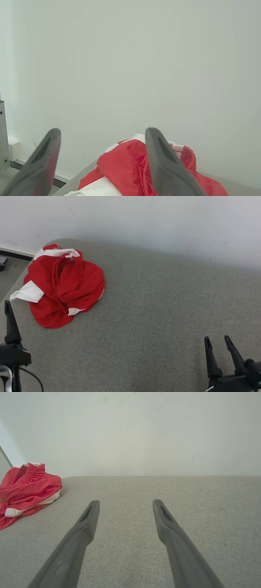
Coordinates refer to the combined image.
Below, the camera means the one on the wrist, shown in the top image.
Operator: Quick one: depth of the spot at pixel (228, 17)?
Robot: 603 mm
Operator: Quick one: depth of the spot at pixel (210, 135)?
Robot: 647 mm
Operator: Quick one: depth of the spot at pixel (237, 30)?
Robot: 599 mm
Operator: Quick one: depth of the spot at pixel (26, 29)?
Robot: 831 mm
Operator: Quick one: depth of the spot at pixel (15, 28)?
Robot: 849 mm
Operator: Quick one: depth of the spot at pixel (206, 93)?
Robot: 640 mm
